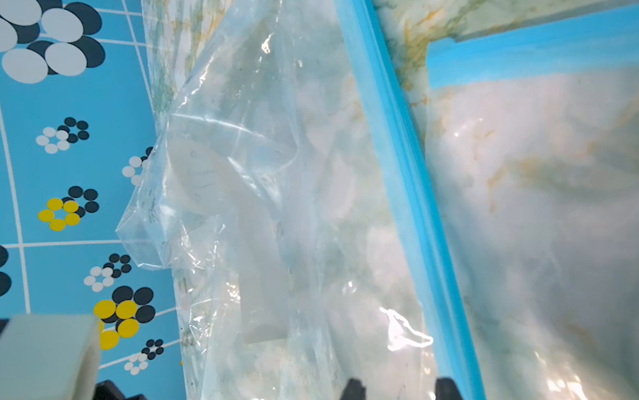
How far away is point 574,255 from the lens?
0.086 meters

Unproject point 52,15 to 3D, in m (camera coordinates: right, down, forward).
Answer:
(-0.384, -0.254, 0.617)

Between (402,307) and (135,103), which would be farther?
(135,103)

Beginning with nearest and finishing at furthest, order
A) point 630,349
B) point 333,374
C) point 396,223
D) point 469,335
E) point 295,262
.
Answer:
point 630,349 < point 469,335 < point 396,223 < point 333,374 < point 295,262

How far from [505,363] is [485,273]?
0.027m

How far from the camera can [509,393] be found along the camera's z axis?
107mm

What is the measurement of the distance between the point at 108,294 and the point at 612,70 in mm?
713

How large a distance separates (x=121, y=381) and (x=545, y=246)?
722 millimetres

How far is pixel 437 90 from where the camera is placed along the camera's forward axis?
0.121 m

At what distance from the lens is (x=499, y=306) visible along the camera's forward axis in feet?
0.351

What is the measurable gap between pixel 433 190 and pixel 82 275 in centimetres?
65.0

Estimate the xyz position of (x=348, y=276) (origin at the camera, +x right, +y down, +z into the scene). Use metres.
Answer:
(0.015, 0.034, 0.174)

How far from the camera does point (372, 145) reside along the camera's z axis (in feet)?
0.496

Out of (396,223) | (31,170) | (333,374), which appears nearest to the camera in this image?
(396,223)

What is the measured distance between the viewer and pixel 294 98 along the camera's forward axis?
20.5 centimetres

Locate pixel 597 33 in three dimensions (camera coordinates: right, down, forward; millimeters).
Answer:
(68, -38, 77)

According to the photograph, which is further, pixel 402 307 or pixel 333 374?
pixel 333 374

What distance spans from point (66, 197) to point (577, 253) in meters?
0.696

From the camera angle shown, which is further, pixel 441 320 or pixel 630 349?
pixel 441 320

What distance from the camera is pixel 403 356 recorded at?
0.481ft

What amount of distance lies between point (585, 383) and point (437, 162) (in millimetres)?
75

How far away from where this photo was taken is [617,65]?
7.4cm

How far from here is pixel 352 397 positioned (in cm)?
8.3
